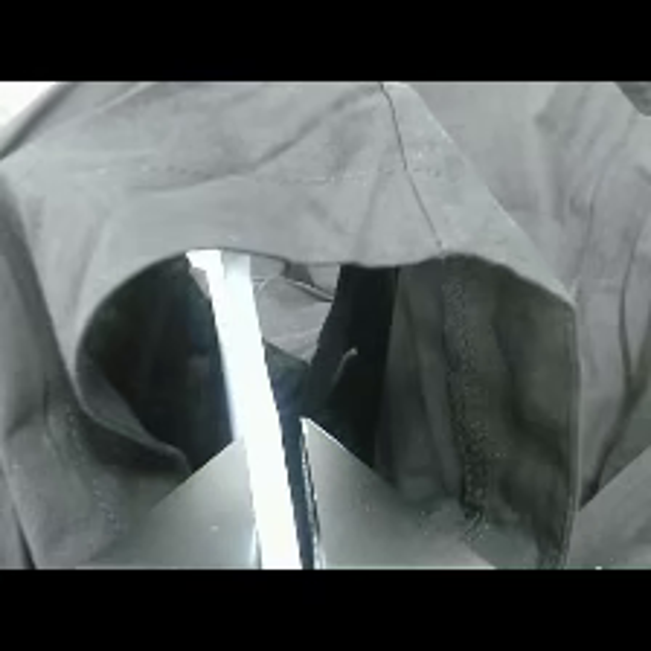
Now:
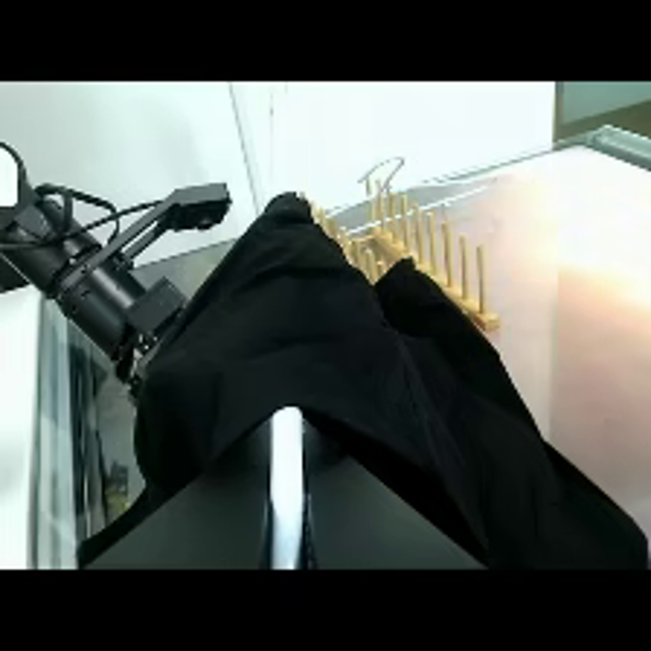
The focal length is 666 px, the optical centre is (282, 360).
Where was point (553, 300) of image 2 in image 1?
out of view
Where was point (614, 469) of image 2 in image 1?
out of view
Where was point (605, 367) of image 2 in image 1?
out of view
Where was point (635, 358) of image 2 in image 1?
out of view
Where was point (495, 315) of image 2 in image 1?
out of view
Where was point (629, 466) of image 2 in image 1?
out of view
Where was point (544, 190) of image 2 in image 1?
out of view
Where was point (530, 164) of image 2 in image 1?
out of view
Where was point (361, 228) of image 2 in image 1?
out of view
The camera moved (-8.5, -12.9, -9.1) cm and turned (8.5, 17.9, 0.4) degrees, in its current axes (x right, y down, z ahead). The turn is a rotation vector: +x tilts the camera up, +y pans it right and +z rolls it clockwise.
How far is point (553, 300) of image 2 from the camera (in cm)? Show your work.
Same point in image 1: out of view, so can't triangulate
Depth: about 81.0 cm
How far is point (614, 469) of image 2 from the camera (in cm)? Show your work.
Same point in image 1: out of view, so can't triangulate
Depth: about 57.4 cm
